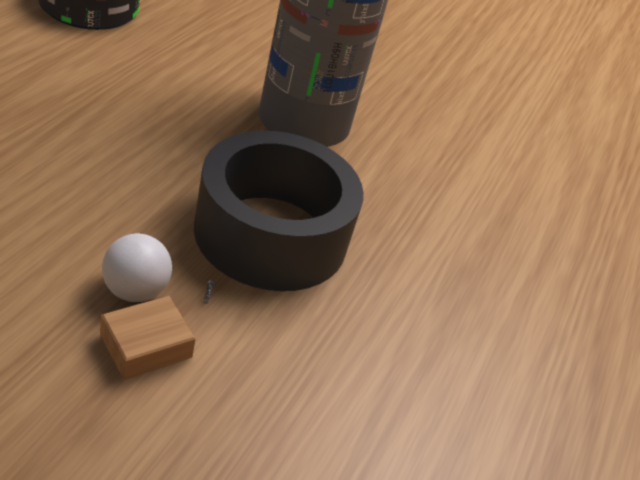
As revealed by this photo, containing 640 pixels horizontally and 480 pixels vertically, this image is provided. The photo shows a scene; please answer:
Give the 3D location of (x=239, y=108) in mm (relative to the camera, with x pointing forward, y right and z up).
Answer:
(657, -64, 105)

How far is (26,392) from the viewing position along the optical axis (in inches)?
16.77

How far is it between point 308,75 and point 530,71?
30.8 cm

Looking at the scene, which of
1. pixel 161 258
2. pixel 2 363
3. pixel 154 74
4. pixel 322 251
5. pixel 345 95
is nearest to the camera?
pixel 2 363

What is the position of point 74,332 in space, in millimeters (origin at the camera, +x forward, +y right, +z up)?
(461, -137, -52)

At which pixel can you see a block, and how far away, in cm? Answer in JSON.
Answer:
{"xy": [146, 337], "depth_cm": 44.5}

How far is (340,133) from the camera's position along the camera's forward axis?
25.31 inches

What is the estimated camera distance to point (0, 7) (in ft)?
2.265

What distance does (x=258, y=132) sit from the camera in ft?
1.822

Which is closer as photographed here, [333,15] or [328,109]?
[333,15]

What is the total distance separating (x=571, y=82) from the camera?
813 millimetres

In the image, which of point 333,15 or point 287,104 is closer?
point 333,15

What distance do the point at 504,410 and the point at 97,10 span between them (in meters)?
0.456

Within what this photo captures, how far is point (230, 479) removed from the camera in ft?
1.360

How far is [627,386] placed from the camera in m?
0.522

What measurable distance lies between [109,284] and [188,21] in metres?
0.352

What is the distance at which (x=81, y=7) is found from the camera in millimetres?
676

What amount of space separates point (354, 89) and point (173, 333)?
25.7 centimetres
